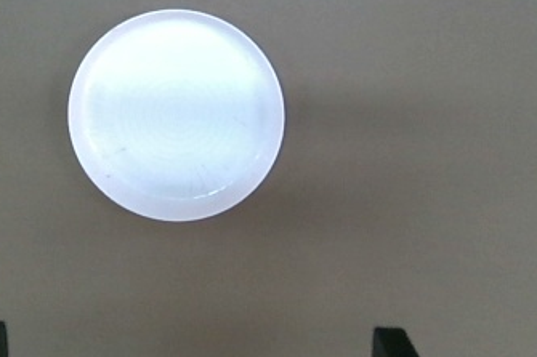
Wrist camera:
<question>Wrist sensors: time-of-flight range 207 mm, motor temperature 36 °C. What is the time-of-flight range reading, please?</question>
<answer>207 mm</answer>
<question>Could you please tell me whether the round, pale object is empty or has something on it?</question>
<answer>It is empty.</answer>
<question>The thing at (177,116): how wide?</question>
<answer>Looks like 0.187 m.</answer>
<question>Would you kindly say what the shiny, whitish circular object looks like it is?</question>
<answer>A plate or shallow dish</answer>
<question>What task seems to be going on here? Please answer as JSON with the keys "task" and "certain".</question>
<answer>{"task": "possibly reaching for a round white plate or shallow dish", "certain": false}</answer>
